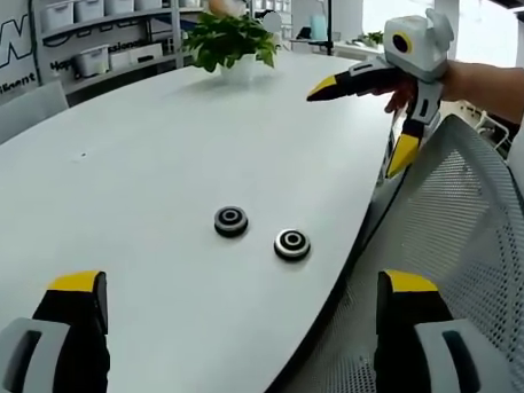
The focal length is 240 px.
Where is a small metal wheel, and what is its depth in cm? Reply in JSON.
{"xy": [291, 243], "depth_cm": 27.3}
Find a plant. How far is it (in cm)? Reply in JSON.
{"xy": [219, 40], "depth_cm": 81.1}
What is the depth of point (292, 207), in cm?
35.0
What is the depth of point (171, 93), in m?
0.891
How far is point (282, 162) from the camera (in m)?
0.456
